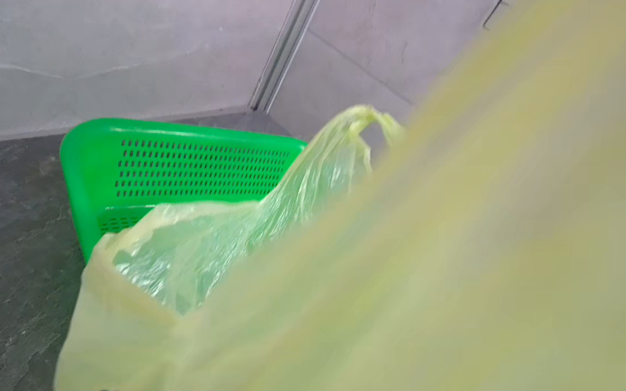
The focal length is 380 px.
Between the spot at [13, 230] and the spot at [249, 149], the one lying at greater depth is the spot at [249, 149].
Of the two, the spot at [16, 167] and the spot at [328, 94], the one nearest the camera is the spot at [16, 167].
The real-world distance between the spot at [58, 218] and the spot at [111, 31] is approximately 25.2 cm.
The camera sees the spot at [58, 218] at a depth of 37.8 cm.
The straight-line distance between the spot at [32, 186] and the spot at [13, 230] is 6.8 cm.
